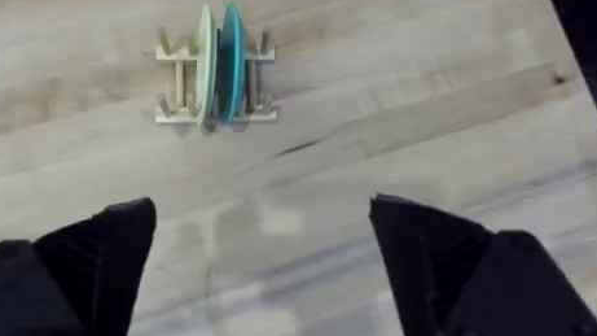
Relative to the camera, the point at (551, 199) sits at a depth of 0.541 metres.
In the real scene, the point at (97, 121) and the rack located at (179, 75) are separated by 0.099 metres, point to point.
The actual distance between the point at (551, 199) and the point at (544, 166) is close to 0.036 metres.
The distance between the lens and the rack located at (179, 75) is 0.500 metres.
